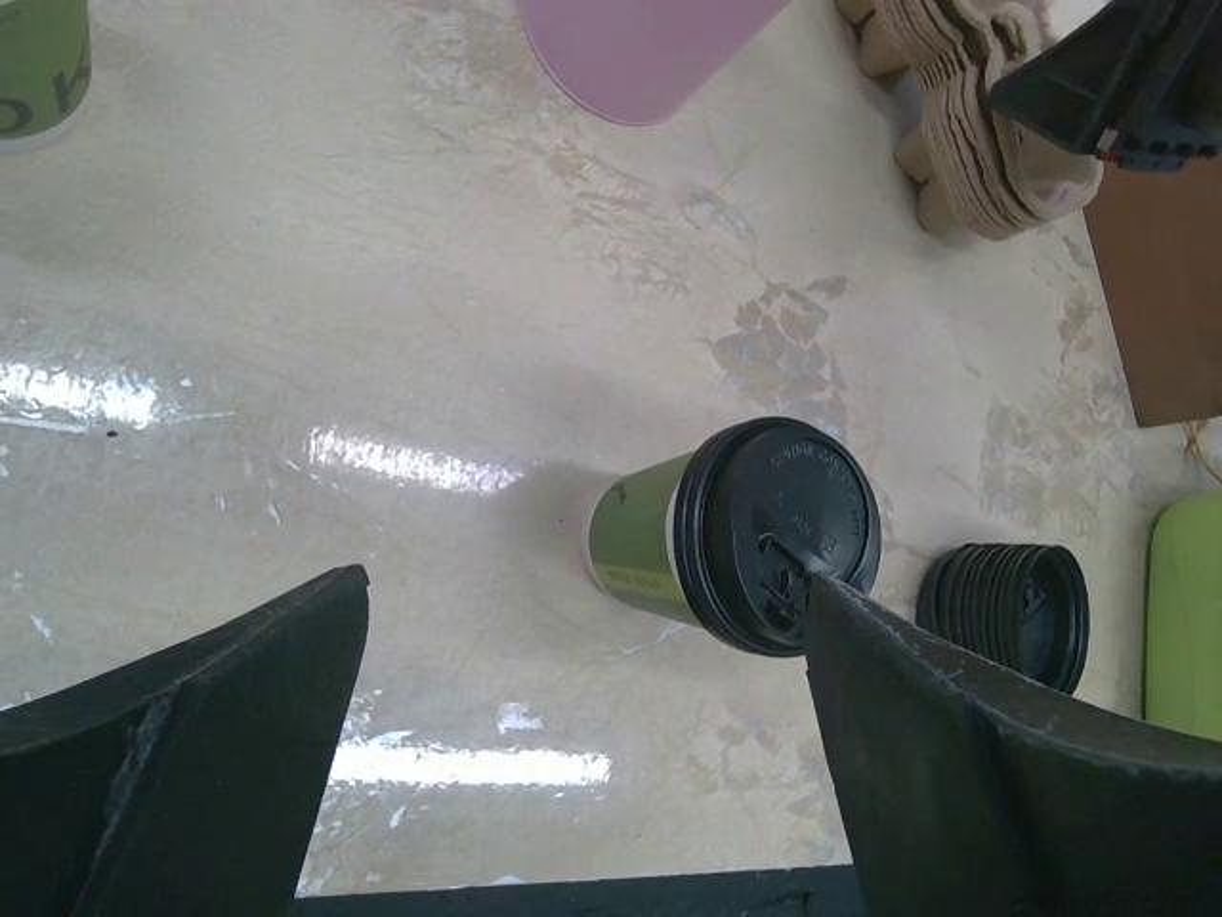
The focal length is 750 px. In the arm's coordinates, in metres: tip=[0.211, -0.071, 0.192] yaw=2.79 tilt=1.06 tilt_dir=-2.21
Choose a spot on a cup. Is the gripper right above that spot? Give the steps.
Cup: at (707, 539)
Spot straight below the gripper: (397, 580)
Gap right in the image ≈ 0.080 m
Gap up in the image ≈ 0.014 m
Image right, in the arm's axes = (cos(yaw), sin(yaw)) = (cos(2.79), sin(2.79)) = (-0.939, 0.344)
Image up, in the arm's axes = (-sin(yaw), cos(yaw)) = (-0.344, -0.939)
Move = gap right * image right + gap up * image up = 0.080 * (-0.939, 0.344) + 0.014 * (-0.344, -0.939) = (-0.080, 0.014) m
Target = tip + move = (0.211, -0.071) + (-0.080, 0.014) = (0.131, -0.057) m
Distance to move = sqrt((-0.080)^2 + 0.014^2) = 0.081 m
Lined up (within 0.02 m)? 0.081 >= 0.02, so no
